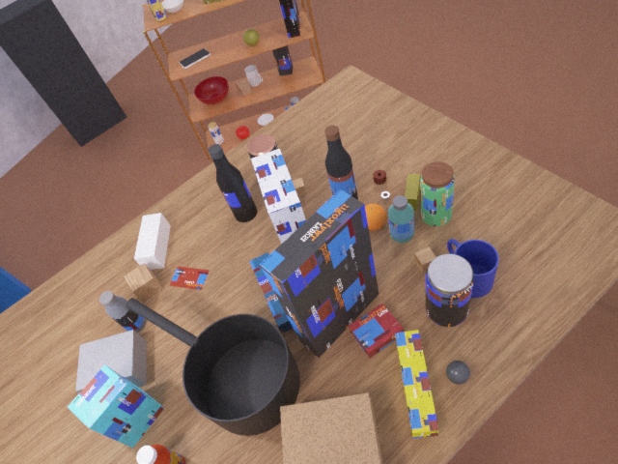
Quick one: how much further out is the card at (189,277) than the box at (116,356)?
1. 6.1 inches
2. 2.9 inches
1. 6.1 inches
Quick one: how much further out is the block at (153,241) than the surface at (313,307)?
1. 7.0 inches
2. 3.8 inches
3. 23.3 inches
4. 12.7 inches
4. 12.7 inches
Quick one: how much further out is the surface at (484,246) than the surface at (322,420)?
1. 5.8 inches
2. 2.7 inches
1. 5.8 inches
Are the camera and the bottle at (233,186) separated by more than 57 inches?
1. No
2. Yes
1. No
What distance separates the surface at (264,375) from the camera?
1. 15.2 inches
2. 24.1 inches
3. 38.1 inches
3. 38.1 inches
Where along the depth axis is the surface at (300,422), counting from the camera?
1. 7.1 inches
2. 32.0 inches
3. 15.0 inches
2. 32.0 inches
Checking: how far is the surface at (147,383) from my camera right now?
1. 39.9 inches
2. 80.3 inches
1. 39.9 inches
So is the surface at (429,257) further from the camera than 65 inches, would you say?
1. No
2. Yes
1. No
